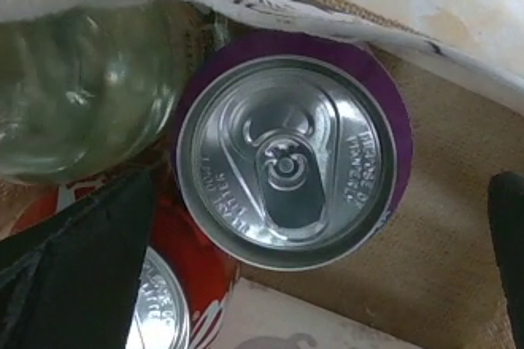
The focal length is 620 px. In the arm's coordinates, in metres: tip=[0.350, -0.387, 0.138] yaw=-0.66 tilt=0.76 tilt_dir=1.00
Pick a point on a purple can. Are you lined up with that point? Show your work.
Purple can: at (294, 130)
Going straight down, the gripper lands at: (322, 185)
Error right in the picture ≈ -0.007 m
Error up in the picture ≈ 0.014 m
Picture right, in the arm's axes = (cos(yaw), sin(yaw)) = (cos(-0.66), sin(-0.66)) = (0.790, -0.613)
Picture up, in the arm's axes = (-sin(yaw), cos(yaw)) = (0.613, 0.790)
Move = error right × picture right + error up × picture up = -0.007 × (0.790, -0.613) + 0.014 × (0.613, 0.790) = (0.003, 0.015) m
Target = tip + move = (0.350, -0.387) + (0.003, 0.015) = (0.353, -0.372) m
Distance to move = √(0.003² + 0.015²) = 0.015 m
Lined up (within 0.02 m)? 0.015 < 0.02, so yes
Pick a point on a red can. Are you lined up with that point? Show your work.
Red can: at (205, 270)
Going straight down, the gripper lands at: (322, 185)
Error right in the picture ≈ -0.032 m
Error up in the picture ≈ -0.025 m
Picture right, in the arm's axes = (cos(yaw), sin(yaw)) = (cos(-0.66), sin(-0.66)) = (0.790, -0.613)
Picture up, in the arm's axes = (-sin(yaw), cos(yaw)) = (0.613, 0.790)
Move = error right × picture right + error up × picture up = -0.032 × (0.790, -0.613) + (-0.025) × (0.613, 0.790) = (-0.041, 0.000) m
Target = tip + move = (0.350, -0.387) + (-0.041, 0.000) = (0.309, -0.387) m
Distance to move = √((-0.041)² + 0.000²) = 0.041 m
Lined up (within 0.02 m)? 0.041 ≥ 0.02, so no
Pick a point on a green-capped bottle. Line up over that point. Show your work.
Green-capped bottle: at (53, 99)
Going straight down, the gripper lands at: (322, 185)
Error right in the picture ≈ -0.054 m
Error up in the picture ≈ 0.024 m
Picture right, in the arm's axes = (cos(yaw), sin(yaw)) = (cos(-0.66), sin(-0.66)) = (0.790, -0.613)
Picture up, in the arm's axes = (-sin(yaw), cos(yaw)) = (0.613, 0.790)
Move = error right × picture right + error up × picture up = -0.054 × (0.790, -0.613) + 0.024 × (0.613, 0.790) = (-0.028, 0.052) m
Target = tip + move = (0.350, -0.387) + (-0.028, 0.052) = (0.322, -0.335) m
Distance to move = √((-0.028)² + 0.052²) = 0.059 m
Already lined up (within 0.02 m)? 0.059 ≥ 0.02, so no
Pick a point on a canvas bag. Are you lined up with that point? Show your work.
Canvas bag: at (427, 267)
Going straight down, the gripper lands at: (322, 185)
Error right in the picture ≈ 0.035 m
Error up in the picture ≈ -0.064 m
Picture right, in the arm's axes = (cos(yaw), sin(yaw)) = (cos(-0.66), sin(-0.66)) = (0.790, -0.613)
Picture up, in the arm's axes = (-sin(yaw), cos(yaw)) = (0.613, 0.790)
Move = error right × picture right + error up × picture up = 0.035 × (0.790, -0.613) + (-0.064) × (0.613, 0.790) = (-0.012, -0.072) m
Target = tip + move = (0.350, -0.387) + (-0.012, -0.072) = (0.338, -0.459) m
Distance to move = √((-0.012)² + (-0.072)²) = 0.073 m
Lined up (within 0.02 m)? 0.073 ≥ 0.02, so no
